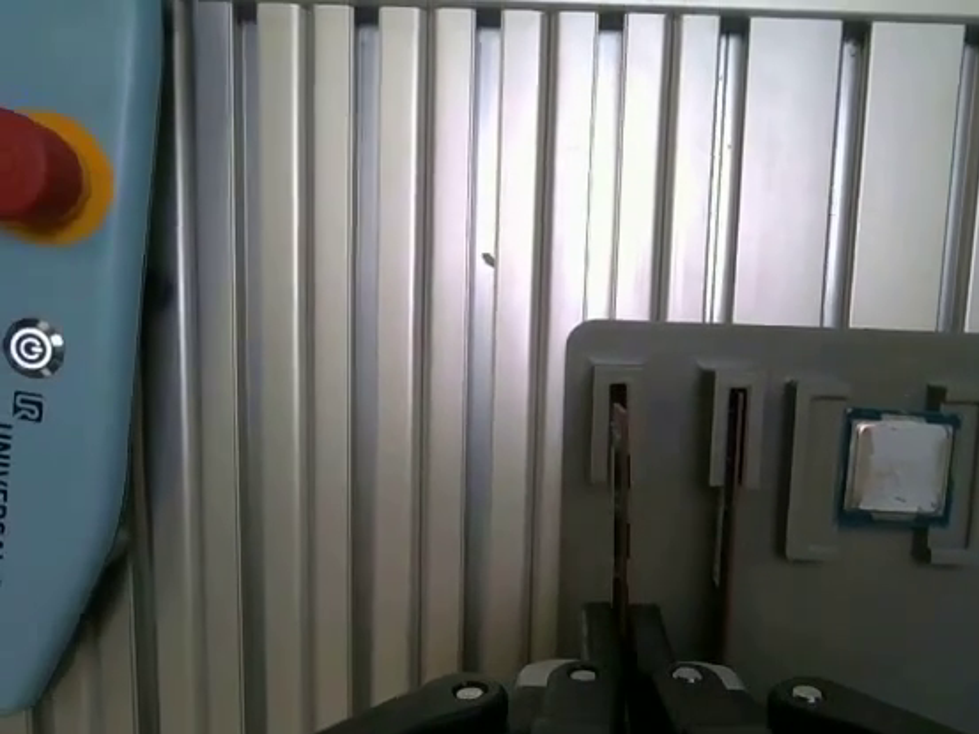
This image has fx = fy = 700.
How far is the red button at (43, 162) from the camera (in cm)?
18.0
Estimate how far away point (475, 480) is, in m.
0.240
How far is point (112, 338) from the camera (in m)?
0.204
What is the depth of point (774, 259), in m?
0.228
